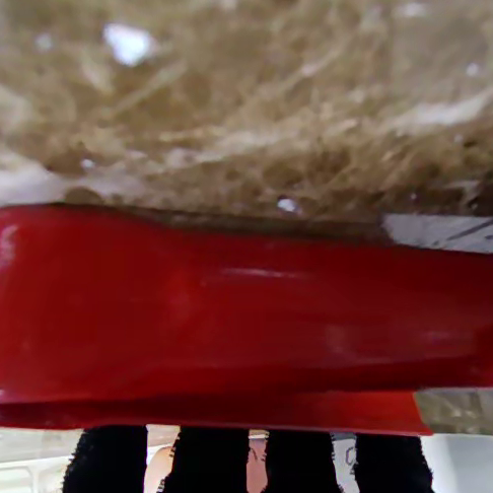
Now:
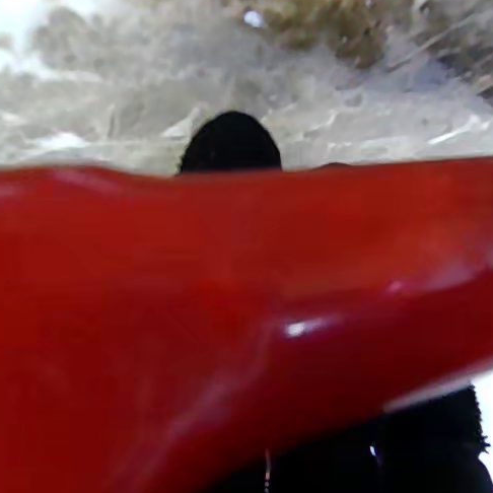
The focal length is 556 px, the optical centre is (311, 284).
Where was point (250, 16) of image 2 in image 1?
[284, 203]
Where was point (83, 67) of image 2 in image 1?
hidden
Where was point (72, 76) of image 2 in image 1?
hidden
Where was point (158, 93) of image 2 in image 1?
hidden
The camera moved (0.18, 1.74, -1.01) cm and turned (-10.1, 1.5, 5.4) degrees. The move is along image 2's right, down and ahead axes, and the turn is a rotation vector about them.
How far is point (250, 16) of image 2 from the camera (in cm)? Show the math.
In image 1: (284, 203)
Lens distortion: small
Corrected for the turn = (284, 203) rotated by (10.1, -1.5, -5.4) degrees = (255, 103)
Parallax in y = 103 - 16 = 87 px
Pixels from centre = 103 - 284 = -181 px
Depth = (focal length × move down - pixels from centre × move ahead) / parallax = (556 × 1.74 - (-181) × (-1.01)) / 87 = (967.44 - 182.81) / 87 = 784.63 / 87 = 9.0 cm
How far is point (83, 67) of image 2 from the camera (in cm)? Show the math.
In image 1: hidden, so can't triangulate
Depth ≈ 9.3 cm
